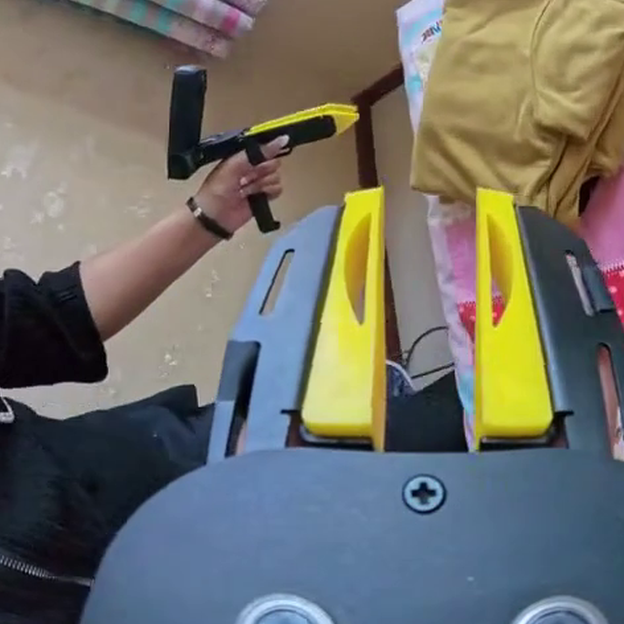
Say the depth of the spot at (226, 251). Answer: 38.8 in
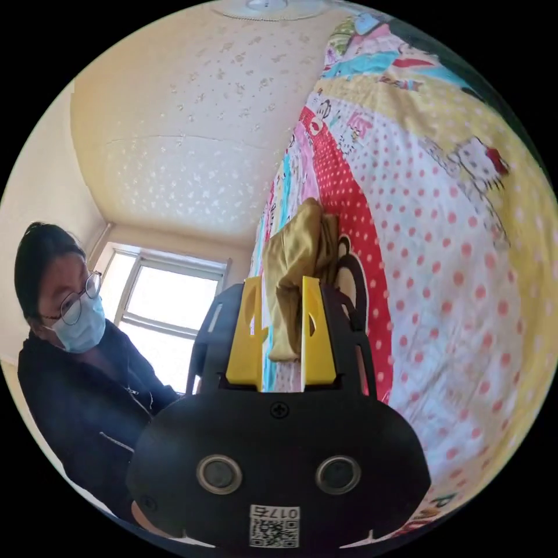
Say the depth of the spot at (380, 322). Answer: 5.0 in
